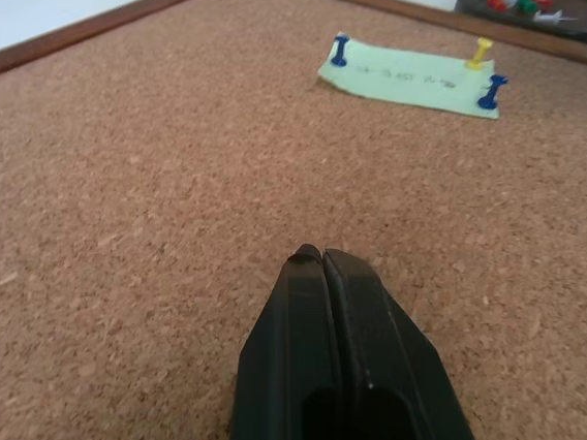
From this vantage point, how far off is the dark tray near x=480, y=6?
It's 25.0 centimeters away.
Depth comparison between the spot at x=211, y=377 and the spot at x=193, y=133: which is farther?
The spot at x=193, y=133 is farther.
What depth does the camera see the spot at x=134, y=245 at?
The spot at x=134, y=245 sits about 11.3 centimeters away.
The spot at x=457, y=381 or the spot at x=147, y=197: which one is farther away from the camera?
Looks like the spot at x=147, y=197.
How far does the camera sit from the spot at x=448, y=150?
About 14.8 centimeters.
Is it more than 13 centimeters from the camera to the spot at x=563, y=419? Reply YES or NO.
NO.
